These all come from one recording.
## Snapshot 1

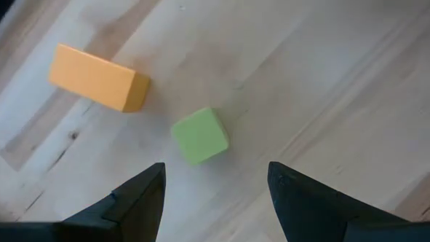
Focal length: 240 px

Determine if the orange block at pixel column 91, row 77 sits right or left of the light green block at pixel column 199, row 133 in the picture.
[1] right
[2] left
[2]
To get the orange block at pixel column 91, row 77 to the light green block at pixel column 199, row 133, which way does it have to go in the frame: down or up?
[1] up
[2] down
[2]
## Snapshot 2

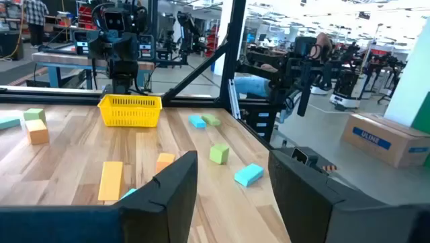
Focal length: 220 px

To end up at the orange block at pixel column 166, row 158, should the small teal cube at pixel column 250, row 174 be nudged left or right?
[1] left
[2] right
[1]
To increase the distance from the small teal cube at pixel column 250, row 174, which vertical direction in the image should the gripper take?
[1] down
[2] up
[2]
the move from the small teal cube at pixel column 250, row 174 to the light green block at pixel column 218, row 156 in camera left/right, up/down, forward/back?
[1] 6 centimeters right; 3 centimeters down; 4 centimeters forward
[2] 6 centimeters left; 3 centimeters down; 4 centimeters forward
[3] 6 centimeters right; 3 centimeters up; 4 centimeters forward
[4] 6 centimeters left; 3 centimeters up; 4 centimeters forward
[4]
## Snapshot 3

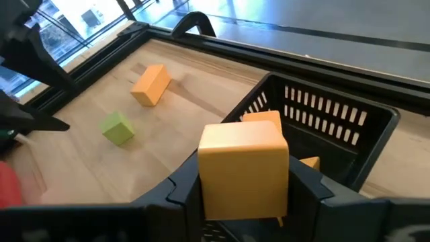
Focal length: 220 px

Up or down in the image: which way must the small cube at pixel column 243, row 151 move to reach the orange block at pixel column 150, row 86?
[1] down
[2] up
[2]
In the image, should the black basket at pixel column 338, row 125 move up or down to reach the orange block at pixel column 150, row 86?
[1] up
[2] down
[1]
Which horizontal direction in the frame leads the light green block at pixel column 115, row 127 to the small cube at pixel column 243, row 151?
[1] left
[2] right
[2]
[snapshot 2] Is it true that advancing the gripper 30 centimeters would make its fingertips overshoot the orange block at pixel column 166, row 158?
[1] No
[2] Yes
[2]
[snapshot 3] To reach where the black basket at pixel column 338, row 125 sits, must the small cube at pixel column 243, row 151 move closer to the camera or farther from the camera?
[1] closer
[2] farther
[2]
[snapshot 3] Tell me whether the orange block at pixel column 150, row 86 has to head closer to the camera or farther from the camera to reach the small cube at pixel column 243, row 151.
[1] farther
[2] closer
[2]
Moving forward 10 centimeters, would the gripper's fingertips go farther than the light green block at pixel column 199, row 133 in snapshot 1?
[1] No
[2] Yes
[2]
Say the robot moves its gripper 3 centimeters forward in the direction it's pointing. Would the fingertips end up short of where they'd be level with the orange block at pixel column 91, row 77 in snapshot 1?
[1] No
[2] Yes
[2]
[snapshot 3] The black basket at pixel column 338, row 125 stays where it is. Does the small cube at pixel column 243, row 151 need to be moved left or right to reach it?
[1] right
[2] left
[1]
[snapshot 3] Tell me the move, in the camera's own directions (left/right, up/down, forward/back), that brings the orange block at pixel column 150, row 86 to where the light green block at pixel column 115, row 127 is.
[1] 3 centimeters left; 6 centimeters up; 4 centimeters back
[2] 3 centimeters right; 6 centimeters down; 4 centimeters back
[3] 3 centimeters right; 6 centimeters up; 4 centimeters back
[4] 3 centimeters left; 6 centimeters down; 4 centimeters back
[4]
